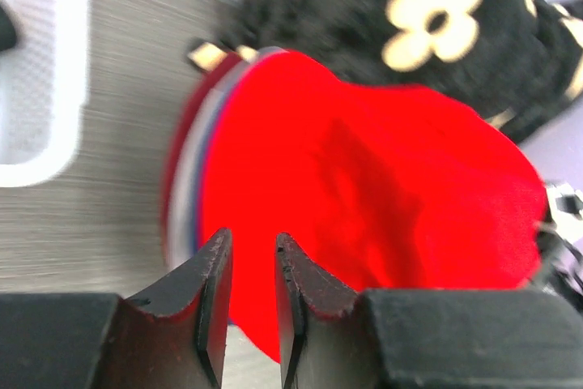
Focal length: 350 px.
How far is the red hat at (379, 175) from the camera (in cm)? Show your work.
Actual size ≈ 18.7 cm
Edges: (199, 231), (506, 137)
Size in pixels = √((506 - 199)² + (231 - 137)²) = 321 px
Depth = focal length · actual size / size in pixels = 350 · 18.7 / 321 = 20.4 cm
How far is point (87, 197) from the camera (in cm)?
32.9
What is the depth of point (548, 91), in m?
0.513
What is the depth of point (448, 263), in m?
0.170
